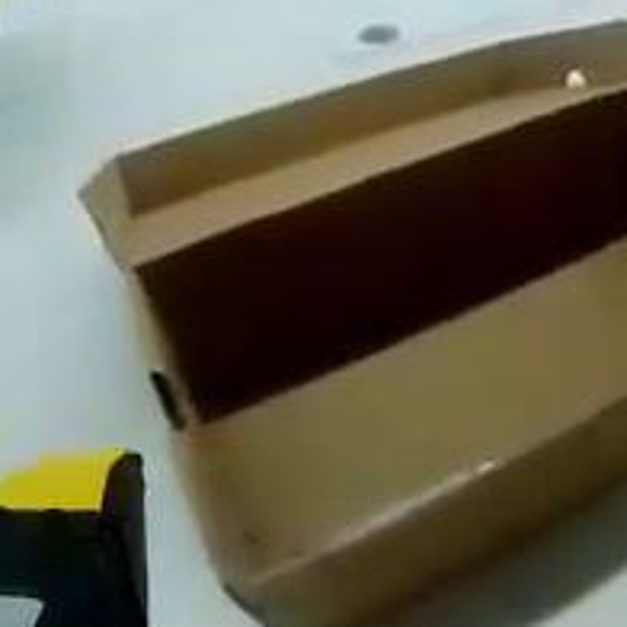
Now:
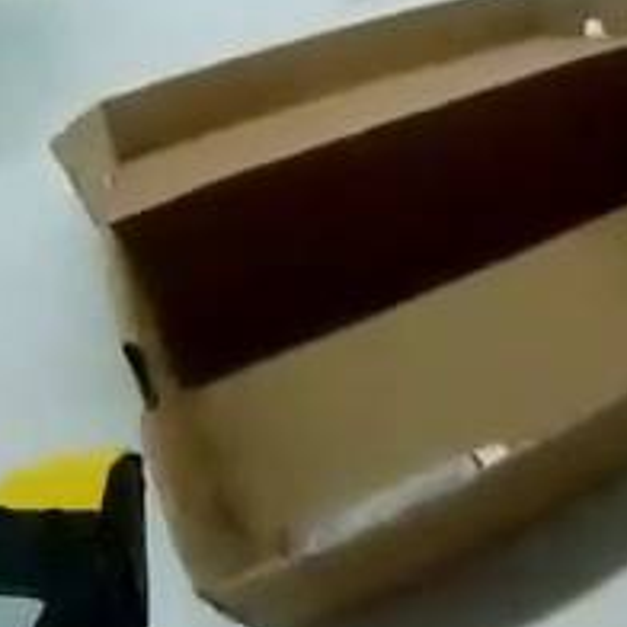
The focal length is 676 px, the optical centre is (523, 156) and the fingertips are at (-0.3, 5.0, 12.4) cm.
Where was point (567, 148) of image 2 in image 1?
[551, 192]
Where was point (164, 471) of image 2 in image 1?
[190, 491]
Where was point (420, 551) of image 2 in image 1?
[425, 556]
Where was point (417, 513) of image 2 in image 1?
[424, 510]
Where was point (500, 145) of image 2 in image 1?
[490, 190]
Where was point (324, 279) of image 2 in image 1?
[331, 317]
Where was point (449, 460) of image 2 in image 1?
[451, 476]
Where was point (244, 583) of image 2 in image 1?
[264, 582]
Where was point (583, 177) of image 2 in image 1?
[566, 218]
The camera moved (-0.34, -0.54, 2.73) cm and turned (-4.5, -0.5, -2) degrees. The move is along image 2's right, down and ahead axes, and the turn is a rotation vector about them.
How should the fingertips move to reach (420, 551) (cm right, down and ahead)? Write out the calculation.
Match in image 1: (425, 556)
Lens distortion: large, but it has little effect on this depth
Corrected for the turn = (425, 556) rotated by (4.5, 0.5, 2) degrees = (423, 484)
Parallax in y = 484 - 551 = -67 px
Pixels from centre = 484 - 156 = 328 px
Depth = (focal length * move down - pixels from centre * move ahead) / parallax = (676 * (-0.54) - 328 * 2.73) / (-67) = (-365.04 - 895.44) / (-67) = -1260.48 / (-67) = 18.8 cm
Right of the camera ~ -3.3 cm
Down from the camera ~ 12.6 cm
From the fingertips = (right, down, depth) - fingertips = (-3.3, 12.6, 18.8) - (-0.3, 5.0, 12.4) = (-3.0, 7.6, 6.4) cm
Between the fingers? no
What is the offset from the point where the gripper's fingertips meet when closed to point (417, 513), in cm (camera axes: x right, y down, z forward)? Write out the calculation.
Match in image 1: (424, 510)
Lens distortion: large, but it has little effect on this depth
Corrected for the turn = (424, 510) rotated by (4.5, 0.5, 2) degrees = (423, 441)
Parallax in y = 441 - 513 = -72 px
Pixels from centre = 441 - 156 = 285 px
Depth = (focal length * move down - pixels from centre * move ahead) / parallax = (676 * (-0.54) - 285 * 2.73) / (-72) = (-365.04 - 778.05) / (-72) = -1143.09 / (-72) = 15.9 cm
Right of the camera ~ -2.8 cm
Down from the camera ~ 9.4 cm
From the fingertips = (right, down, depth) - fingertips = (-2.8, 9.4, 15.9) - (-0.3, 5.0, 12.4) = (-2.5, 4.4, 3.5) cm
Between the fingers? no
